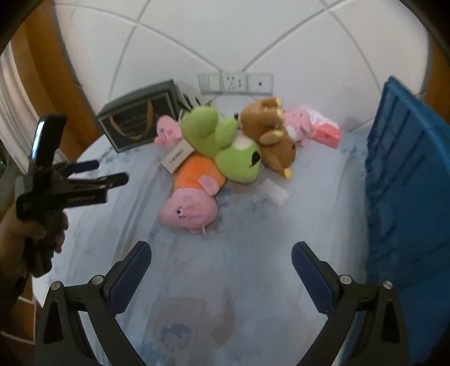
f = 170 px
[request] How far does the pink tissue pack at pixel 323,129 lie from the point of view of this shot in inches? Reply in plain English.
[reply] Approximately 17.6 inches.
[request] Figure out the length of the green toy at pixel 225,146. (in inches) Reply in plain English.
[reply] I'd say 7.4 inches.
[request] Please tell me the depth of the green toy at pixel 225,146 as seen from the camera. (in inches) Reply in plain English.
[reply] 13.7 inches, roughly.
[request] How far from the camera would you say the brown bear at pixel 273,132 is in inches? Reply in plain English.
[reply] Depth: 12.3 inches.
